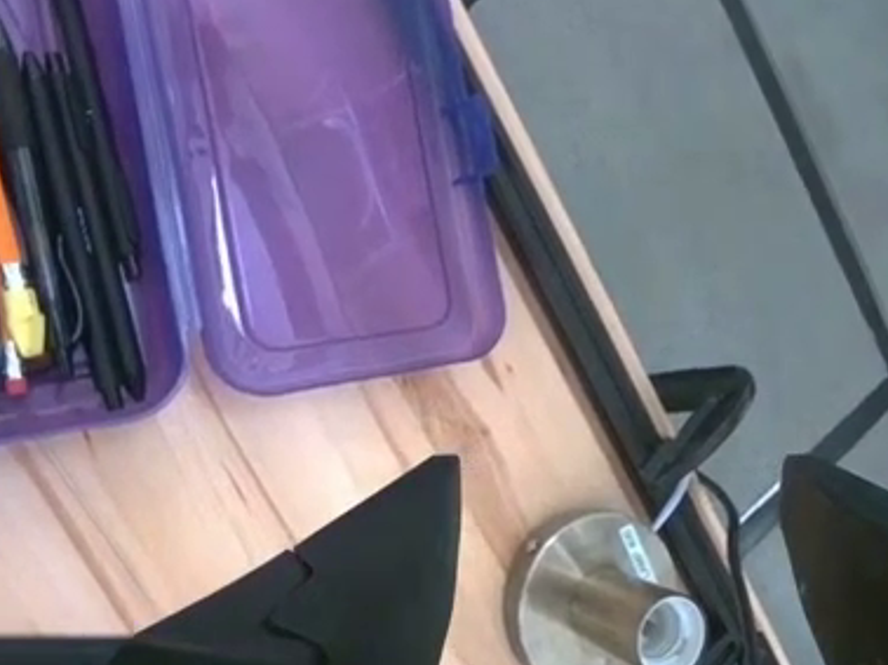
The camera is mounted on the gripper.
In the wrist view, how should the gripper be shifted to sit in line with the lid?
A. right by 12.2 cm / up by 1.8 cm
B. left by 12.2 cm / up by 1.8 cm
B.
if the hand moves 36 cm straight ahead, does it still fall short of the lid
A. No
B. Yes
A.
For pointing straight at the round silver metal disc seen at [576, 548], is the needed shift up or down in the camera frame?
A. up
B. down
B.
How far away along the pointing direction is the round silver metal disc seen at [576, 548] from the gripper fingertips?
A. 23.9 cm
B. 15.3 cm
A.
